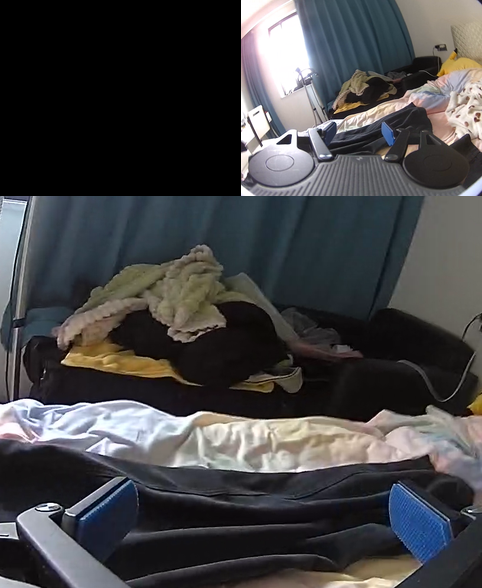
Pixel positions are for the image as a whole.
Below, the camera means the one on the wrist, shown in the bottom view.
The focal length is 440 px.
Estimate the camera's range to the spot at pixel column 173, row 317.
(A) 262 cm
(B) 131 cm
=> (B) 131 cm
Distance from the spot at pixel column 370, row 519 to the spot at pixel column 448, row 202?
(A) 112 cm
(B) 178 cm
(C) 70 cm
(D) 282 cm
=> (B) 178 cm
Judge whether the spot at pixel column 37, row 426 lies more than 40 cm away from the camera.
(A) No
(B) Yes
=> (B) Yes
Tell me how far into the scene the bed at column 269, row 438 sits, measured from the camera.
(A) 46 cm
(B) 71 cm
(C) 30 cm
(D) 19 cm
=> (B) 71 cm
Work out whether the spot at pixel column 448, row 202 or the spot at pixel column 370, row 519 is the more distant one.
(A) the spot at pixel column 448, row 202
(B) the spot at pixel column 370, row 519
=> (A) the spot at pixel column 448, row 202
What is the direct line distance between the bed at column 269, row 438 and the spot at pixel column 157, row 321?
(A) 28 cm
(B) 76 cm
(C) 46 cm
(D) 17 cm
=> (B) 76 cm
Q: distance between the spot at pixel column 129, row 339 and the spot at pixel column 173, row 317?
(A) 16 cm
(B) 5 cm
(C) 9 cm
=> (A) 16 cm
